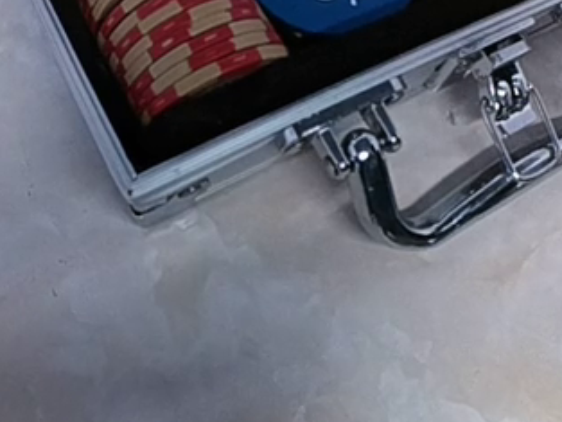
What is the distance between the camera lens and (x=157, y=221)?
16.3 centimetres

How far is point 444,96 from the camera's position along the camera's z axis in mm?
184

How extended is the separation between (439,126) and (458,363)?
68mm

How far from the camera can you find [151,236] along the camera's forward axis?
16.5 cm

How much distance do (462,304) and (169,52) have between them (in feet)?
0.336

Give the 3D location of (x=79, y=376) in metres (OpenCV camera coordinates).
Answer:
(-0.051, 0.042, 0.153)

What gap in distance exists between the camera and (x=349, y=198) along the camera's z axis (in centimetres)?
17.3

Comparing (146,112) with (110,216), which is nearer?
(146,112)

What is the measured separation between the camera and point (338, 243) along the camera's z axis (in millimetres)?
170

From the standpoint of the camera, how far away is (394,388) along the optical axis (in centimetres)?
16.2

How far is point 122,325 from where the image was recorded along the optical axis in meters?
0.158

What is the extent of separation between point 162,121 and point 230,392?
70 mm

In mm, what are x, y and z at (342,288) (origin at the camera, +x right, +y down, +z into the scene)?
(16, 20, 167)

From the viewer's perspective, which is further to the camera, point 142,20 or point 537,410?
point 537,410

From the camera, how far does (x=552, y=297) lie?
17.4 cm

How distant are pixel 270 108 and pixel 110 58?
40 mm

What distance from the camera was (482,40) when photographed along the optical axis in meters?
0.156

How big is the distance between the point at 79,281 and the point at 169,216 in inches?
1.15

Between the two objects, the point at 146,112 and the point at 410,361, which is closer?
the point at 146,112

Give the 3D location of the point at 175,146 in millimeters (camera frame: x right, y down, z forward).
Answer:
(-23, -14, 138)

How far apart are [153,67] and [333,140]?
1.75 inches
